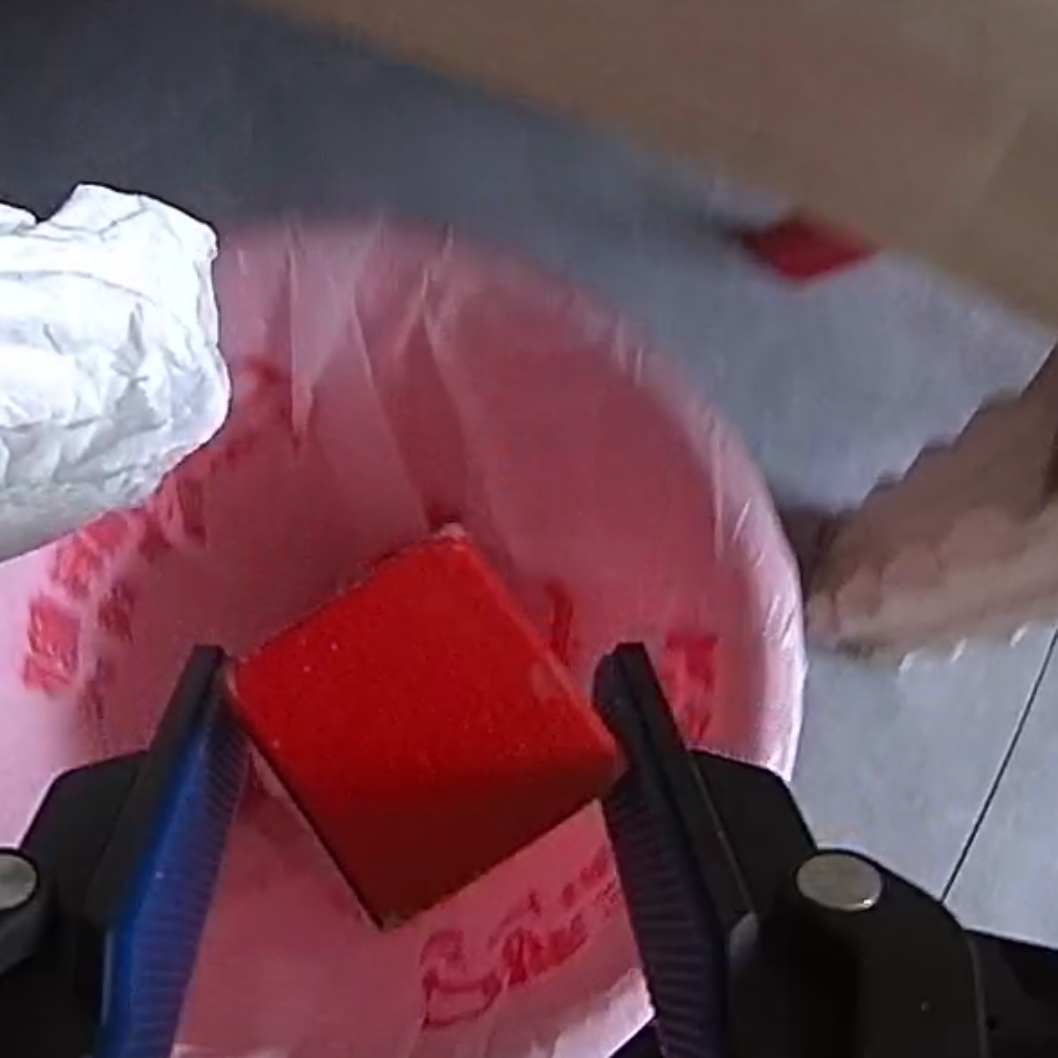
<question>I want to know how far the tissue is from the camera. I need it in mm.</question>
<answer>146</answer>
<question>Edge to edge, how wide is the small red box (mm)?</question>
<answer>28</answer>
